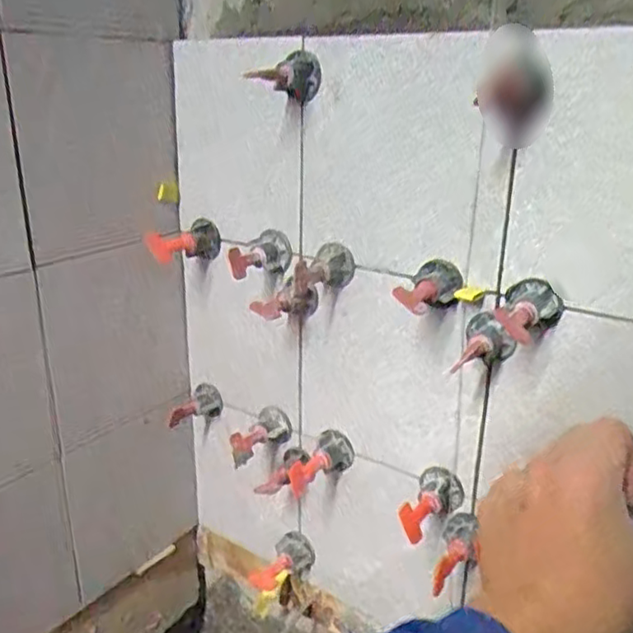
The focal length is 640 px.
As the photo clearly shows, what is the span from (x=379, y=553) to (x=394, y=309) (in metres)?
0.214

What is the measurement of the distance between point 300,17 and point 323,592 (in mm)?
487

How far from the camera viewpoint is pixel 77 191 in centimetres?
52.8

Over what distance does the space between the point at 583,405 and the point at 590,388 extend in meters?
0.013

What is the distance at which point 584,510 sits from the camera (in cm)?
32.2

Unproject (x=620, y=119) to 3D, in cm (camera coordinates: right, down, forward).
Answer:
(16.3, -10.6, 34.4)

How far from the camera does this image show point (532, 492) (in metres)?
0.344

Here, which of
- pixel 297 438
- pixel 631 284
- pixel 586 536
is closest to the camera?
pixel 586 536

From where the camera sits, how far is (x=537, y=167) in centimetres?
36.8

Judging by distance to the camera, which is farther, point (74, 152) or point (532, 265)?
point (74, 152)

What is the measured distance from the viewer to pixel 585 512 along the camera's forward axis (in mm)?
322

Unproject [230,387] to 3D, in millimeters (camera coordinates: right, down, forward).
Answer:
(-77, 64, 575)

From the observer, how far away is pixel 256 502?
62.8 centimetres

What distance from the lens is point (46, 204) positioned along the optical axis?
0.552m

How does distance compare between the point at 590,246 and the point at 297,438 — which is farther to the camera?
the point at 297,438

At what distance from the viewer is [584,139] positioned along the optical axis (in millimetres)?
355

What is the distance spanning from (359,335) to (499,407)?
11.2 centimetres

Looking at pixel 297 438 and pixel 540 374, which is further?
pixel 297 438

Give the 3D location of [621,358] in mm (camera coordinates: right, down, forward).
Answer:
(175, 24, 369)

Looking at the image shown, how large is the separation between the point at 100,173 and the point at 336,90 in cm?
19.7

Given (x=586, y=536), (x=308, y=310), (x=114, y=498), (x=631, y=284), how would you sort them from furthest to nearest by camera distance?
(x=114, y=498), (x=308, y=310), (x=631, y=284), (x=586, y=536)

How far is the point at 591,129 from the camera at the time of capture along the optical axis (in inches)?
13.87

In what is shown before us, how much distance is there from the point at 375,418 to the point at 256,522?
228 mm
